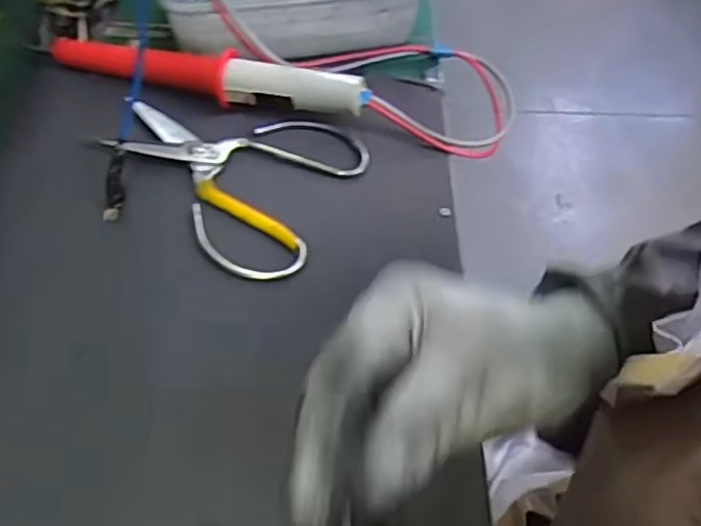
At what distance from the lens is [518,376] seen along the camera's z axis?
0.236 m

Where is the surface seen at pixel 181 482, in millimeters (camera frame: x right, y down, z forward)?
(-92, 120, 361)

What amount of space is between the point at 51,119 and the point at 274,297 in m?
0.257

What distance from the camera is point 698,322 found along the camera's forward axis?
280 millimetres

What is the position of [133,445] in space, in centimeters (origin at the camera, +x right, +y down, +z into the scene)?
(-12.4, 10.4, 37.6)

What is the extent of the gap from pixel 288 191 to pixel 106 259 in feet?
0.439

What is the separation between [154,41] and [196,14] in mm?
85

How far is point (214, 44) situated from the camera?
0.536m

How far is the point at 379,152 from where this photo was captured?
1.689 feet

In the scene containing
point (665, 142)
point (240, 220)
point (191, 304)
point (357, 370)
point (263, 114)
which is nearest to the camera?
point (357, 370)

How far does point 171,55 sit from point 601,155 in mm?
1259

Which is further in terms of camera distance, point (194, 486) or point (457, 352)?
point (194, 486)

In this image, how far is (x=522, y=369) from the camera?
0.241 meters

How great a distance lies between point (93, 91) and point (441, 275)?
38.7 centimetres

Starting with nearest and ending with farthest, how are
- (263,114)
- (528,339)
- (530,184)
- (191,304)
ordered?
1. (528,339)
2. (191,304)
3. (263,114)
4. (530,184)

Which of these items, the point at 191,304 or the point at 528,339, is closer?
the point at 528,339

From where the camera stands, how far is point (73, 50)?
0.527 m

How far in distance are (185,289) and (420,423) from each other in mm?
247

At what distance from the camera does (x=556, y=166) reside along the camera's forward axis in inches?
58.64

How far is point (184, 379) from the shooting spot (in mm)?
389

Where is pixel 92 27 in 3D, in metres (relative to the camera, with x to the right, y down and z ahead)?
(-0.221, -0.202, 0.566)

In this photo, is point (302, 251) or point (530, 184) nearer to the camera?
point (302, 251)

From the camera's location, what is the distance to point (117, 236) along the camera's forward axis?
46.0cm
